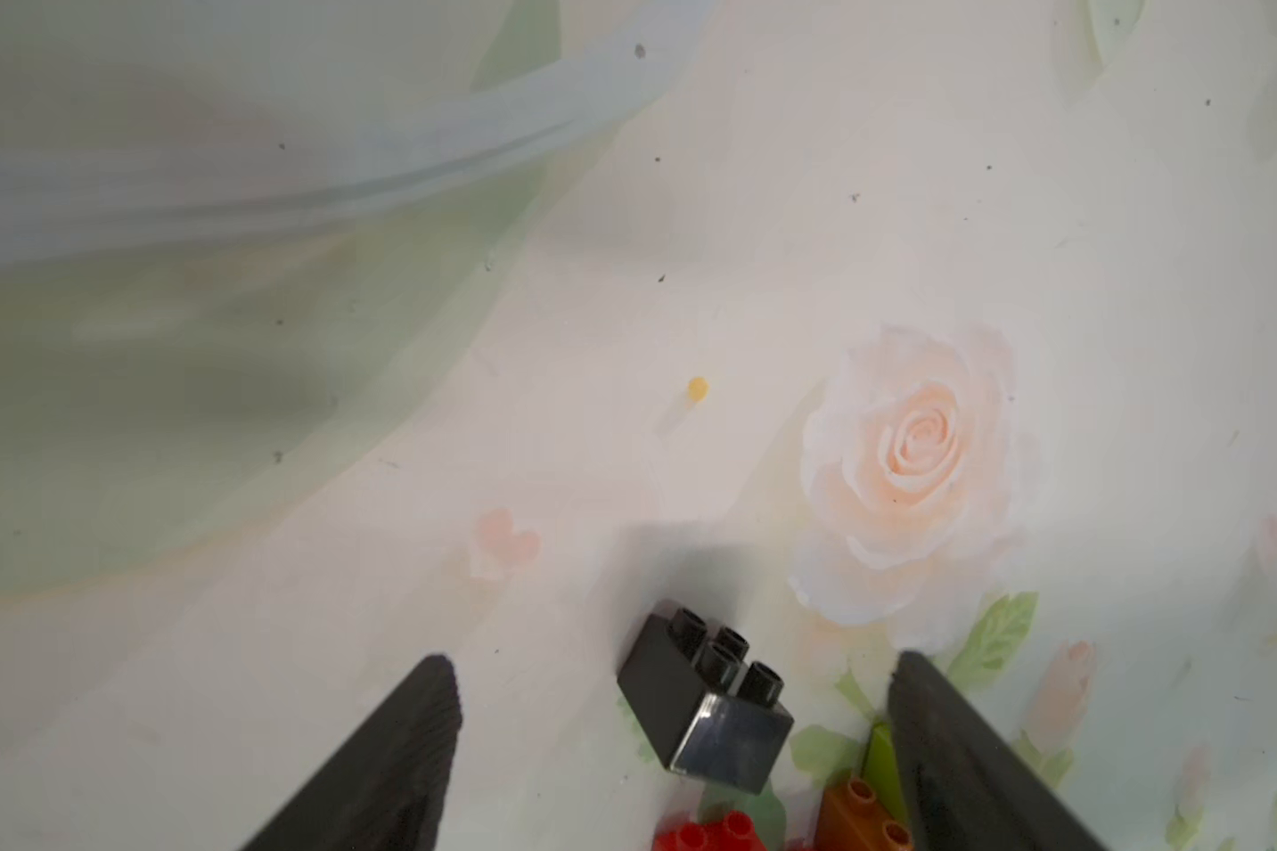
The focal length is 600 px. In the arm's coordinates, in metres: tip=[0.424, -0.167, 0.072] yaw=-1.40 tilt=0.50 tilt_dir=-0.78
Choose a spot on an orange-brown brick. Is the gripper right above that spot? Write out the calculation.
Orange-brown brick: pixel (861, 838)
Spot straight below the gripper: (577, 520)
Offset right in the picture ≈ 0.083 m
Offset up in the picture ≈ -0.111 m
Picture right, in the arm's axes = (cos(yaw), sin(yaw)) = (cos(-1.40), sin(-1.40)) = (0.170, -0.985)
Picture up, in the arm's axes = (-sin(yaw), cos(yaw)) = (0.985, 0.170)
Move = offset right * picture right + offset up * picture up = 0.083 * (0.170, -0.985) + (-0.111) * (0.985, 0.170) = (-0.095, -0.101) m
Goal = tip + move = (0.424, -0.167) + (-0.095, -0.101) = (0.329, -0.268) m
Distance to move = sqrt((-0.095)^2 + (-0.101)^2) = 0.139 m
Lined up (within 0.02 m)? 0.139 >= 0.02, so no
